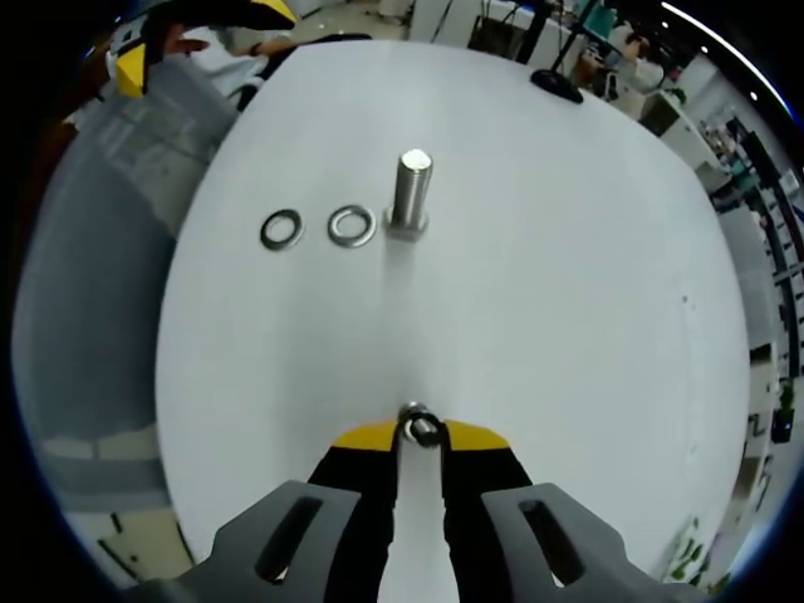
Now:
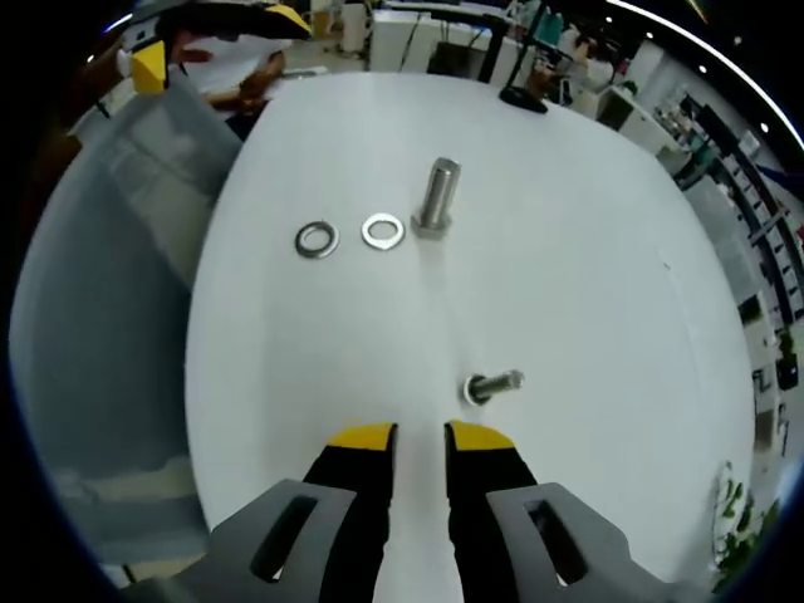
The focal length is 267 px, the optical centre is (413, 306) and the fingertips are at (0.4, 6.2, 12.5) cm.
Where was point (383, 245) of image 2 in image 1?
[351, 241]
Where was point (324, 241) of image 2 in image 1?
[289, 232]
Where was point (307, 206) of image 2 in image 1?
[280, 192]
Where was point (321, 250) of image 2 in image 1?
[285, 241]
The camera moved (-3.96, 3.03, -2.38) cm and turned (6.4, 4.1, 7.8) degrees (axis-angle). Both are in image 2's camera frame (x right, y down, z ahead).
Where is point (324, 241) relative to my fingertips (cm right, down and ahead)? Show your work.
In image 1: (289, 232)
Lens distortion: too large to triangulate
Depth by eye ≈ 19.9 cm
Right of the camera ≈ -7.0 cm
Down from the camera ≈ -5.1 cm
From the fingertips = (right, down, depth) - fingertips = (-7.0, -5.1, 19.9) - (0.4, 6.2, 12.5) = (-7.4, -11.3, 7.4) cm
Between the fingers? no
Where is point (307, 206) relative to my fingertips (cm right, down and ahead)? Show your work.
In image 1: (280, 192)
Lens distortion: too large to triangulate
Depth by eye ≈ 21.2 cm
Right of the camera ≈ -9.4 cm
Down from the camera ≈ -8.8 cm
From the fingertips = (right, down, depth) - fingertips = (-9.4, -8.8, 21.2) - (0.4, 6.2, 12.5) = (-9.8, -15.0, 8.7) cm
Between the fingers? no
